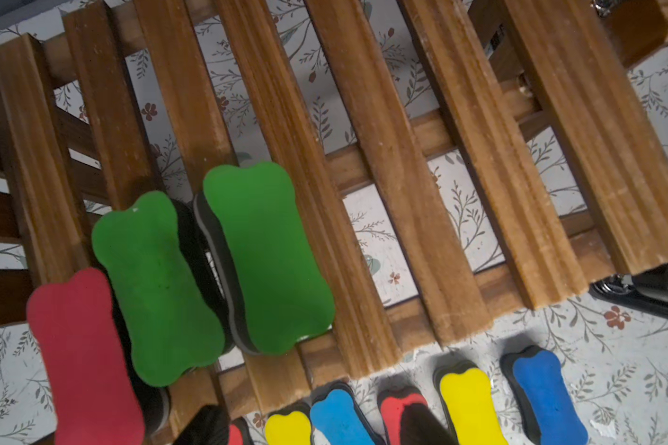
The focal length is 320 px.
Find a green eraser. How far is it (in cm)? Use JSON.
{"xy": [247, 217], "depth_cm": 12.8}
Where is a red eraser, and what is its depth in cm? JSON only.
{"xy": [70, 309], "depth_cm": 13.1}
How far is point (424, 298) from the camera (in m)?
0.138
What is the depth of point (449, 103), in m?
0.142
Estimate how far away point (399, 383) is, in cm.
27.5
